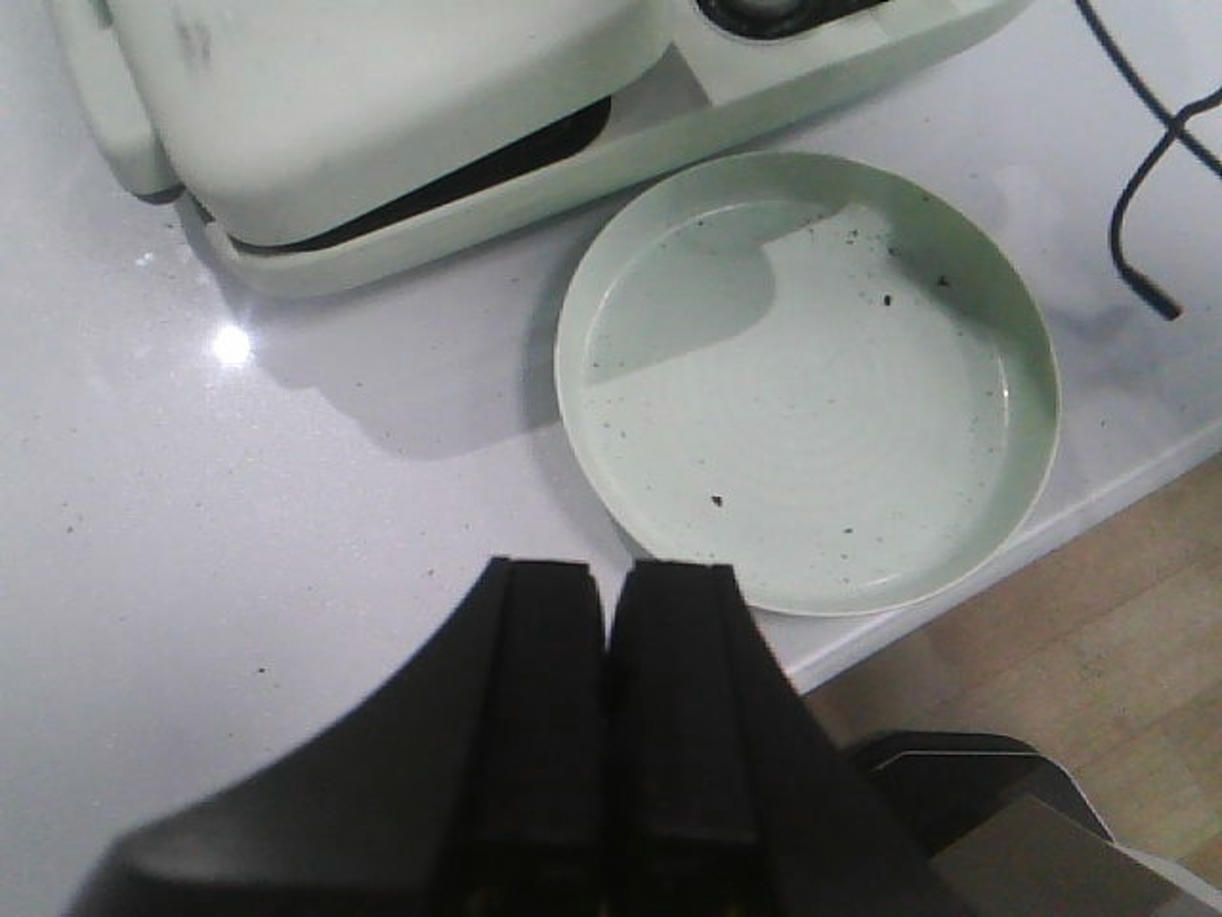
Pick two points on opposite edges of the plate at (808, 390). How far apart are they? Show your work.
True size ~ 18.7 cm
Edge pixels: (579, 267), (1036, 496)
Size in pixels = sqrt((1036 - 579)**2 + (496 - 267)**2) = 511 px
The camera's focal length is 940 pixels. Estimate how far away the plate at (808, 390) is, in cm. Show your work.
Distance from the camera = focal length * true size / size in pixels = 940 * 18.7 / 511 = 34.4 cm
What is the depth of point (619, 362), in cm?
36.6
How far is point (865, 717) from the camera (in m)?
1.064
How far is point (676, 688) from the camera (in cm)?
8.7
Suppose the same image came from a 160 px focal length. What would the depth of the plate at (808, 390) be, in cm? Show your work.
Distance from the camera = focal length * true size / size in pixels = 160 * 18.7 / 511 = 5.9 cm
